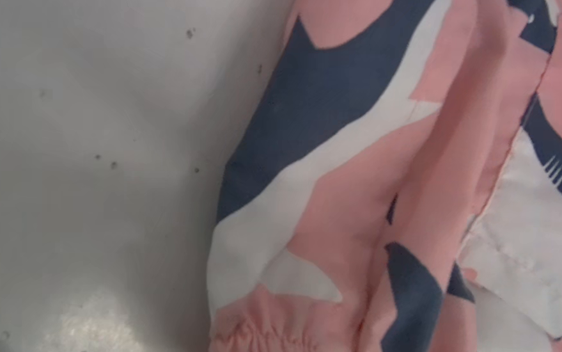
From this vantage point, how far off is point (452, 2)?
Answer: 4.9 in
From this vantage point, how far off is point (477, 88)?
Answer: 5.5 in
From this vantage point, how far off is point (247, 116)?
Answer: 4.9 in
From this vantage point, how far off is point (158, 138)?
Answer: 4.2 in
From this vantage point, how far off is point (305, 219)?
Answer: 4.6 in
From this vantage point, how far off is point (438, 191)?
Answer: 5.1 in
